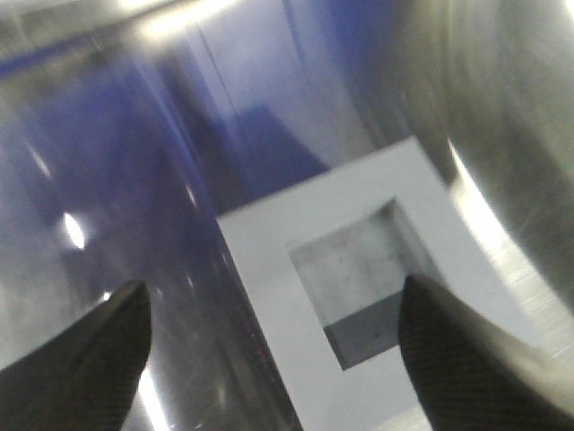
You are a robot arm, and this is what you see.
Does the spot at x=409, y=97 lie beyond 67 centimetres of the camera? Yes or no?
no

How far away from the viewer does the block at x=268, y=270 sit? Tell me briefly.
Looks like 16.8 centimetres.

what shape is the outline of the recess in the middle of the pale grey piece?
It's roughly square with straight sides.

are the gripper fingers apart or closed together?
Apart

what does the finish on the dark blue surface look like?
It's glossy, with bright streaks and blurry reflections.

